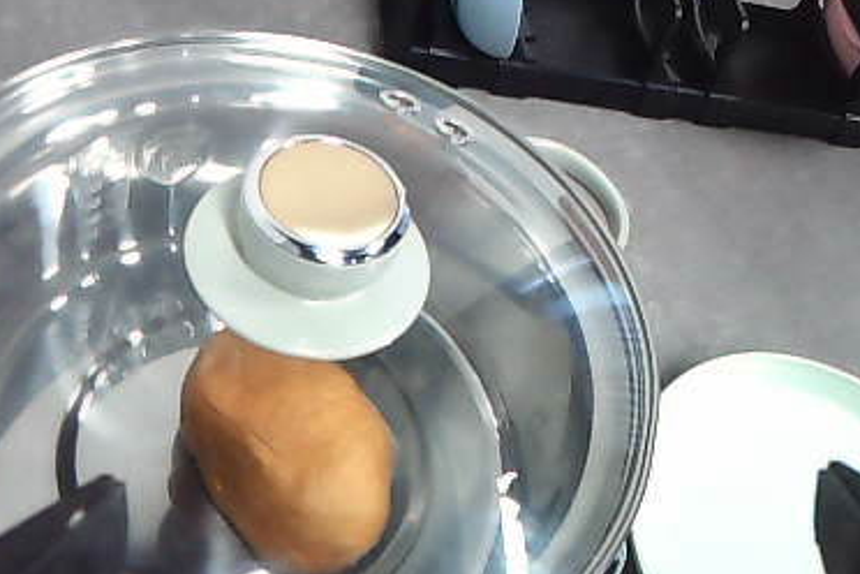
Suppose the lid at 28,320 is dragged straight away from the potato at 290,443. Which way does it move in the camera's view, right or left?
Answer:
Left
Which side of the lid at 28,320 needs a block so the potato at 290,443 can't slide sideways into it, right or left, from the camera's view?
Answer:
Right
